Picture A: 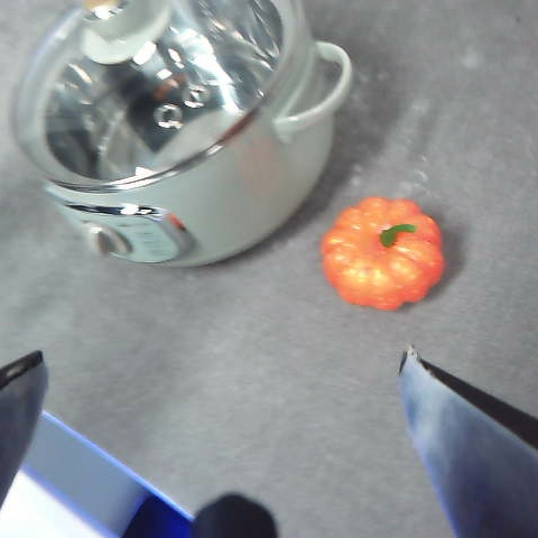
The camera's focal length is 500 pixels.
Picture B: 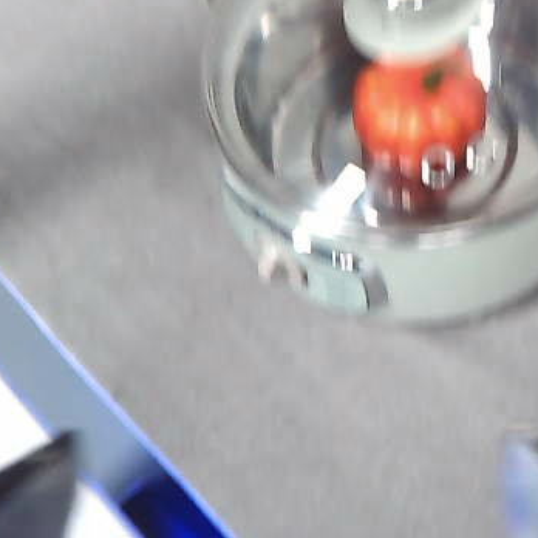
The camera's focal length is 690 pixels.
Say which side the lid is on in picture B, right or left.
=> Right
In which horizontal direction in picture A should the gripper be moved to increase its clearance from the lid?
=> Right
